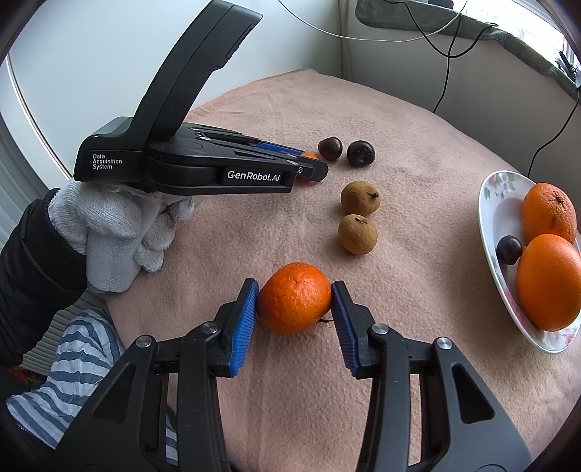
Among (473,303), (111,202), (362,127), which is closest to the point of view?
(111,202)

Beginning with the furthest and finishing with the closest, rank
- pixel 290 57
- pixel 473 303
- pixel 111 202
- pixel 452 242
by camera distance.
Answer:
pixel 290 57 → pixel 452 242 → pixel 473 303 → pixel 111 202

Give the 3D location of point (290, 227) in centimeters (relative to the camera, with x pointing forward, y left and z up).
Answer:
(16.7, 0.1, 0.1)

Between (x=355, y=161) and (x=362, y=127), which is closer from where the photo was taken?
(x=355, y=161)

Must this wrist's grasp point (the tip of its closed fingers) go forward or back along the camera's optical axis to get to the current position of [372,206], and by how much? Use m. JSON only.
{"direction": "forward", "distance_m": 0.026}

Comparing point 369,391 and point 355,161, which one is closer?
point 369,391

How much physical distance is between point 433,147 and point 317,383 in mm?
258

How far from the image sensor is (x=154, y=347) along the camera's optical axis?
2.45 inches

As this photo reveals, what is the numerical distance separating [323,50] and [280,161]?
46.8 cm

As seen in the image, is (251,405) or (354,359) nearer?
(354,359)

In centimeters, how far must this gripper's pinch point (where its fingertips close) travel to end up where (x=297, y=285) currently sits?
2.8

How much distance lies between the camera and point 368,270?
0.140 metres

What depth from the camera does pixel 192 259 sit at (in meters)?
0.158

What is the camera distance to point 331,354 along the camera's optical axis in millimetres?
112

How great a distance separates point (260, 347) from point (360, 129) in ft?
0.792

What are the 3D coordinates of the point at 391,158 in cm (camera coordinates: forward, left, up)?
(20.3, -10.1, 7.2)

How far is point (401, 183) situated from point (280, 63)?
359 millimetres

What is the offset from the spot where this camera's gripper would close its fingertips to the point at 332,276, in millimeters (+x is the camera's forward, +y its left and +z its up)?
(12, -25, 6)

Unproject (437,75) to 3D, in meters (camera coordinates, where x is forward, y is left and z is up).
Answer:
(0.285, -0.282, 0.298)

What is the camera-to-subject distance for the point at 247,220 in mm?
176

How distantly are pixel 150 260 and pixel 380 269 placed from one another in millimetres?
161

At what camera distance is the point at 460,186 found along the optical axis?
173mm

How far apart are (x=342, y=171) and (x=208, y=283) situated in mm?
150

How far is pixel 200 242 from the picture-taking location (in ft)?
0.548

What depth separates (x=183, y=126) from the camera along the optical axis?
0.426 ft

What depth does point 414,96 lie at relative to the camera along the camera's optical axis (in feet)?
1.182

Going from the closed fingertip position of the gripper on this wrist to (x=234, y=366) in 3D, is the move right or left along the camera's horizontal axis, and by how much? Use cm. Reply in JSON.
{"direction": "left", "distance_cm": 2.1}
